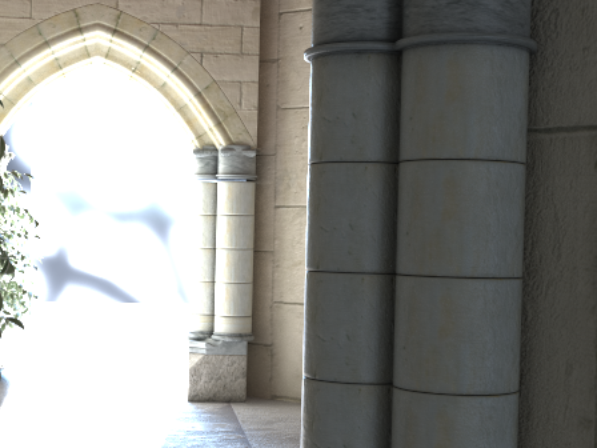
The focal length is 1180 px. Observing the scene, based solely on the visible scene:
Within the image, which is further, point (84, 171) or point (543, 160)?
point (84, 171)

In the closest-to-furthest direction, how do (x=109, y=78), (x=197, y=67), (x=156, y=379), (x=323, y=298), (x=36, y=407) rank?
(x=323, y=298), (x=36, y=407), (x=197, y=67), (x=156, y=379), (x=109, y=78)

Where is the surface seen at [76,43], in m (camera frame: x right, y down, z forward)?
(-1.51, -1.23, 8.06)

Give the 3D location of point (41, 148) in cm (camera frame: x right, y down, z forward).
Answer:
(-213, -62, 978)

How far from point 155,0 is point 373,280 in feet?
19.5

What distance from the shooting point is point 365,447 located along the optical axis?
8.08 feet

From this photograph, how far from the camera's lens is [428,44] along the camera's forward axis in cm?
237

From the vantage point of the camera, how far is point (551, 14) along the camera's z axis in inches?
96.6

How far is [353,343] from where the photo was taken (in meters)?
2.47

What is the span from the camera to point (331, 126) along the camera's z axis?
2.50 meters

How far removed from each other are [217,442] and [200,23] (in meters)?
3.05

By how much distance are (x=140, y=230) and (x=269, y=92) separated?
2125 mm

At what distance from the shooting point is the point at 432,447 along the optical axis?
91.9 inches

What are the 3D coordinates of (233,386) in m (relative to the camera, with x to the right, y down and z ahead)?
(-0.45, 1.11, 8.08)

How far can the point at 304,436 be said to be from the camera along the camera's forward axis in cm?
255

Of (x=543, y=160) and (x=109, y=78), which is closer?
(x=543, y=160)

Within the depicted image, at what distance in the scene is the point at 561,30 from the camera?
2.43 meters

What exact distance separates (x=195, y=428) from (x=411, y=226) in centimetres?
475

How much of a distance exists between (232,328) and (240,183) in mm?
997

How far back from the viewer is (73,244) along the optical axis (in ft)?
32.2

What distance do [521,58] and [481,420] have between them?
73 centimetres

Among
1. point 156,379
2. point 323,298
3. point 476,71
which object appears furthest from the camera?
point 156,379

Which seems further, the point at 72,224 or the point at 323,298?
the point at 72,224
